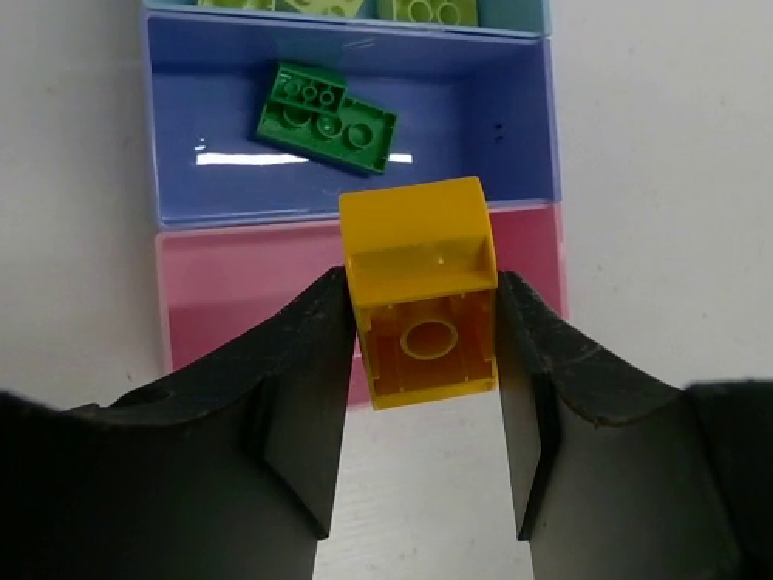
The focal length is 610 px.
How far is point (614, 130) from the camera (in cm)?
38.8
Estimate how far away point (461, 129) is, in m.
0.33
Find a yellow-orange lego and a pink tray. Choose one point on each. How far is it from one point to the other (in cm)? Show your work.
Yellow-orange lego: pixel (416, 240), depth ≈ 13.1 cm
Pink tray: pixel (223, 279), depth ≈ 27.4 cm
Gap in the image plane ≈ 9.8 cm
Depth gap = 27.4 - 13.1 = 14.3 cm
Distance = √(gap in the image plane² + depth gap²) = √(9.8² + 14.3²) = 17.3 cm
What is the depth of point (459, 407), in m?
0.33
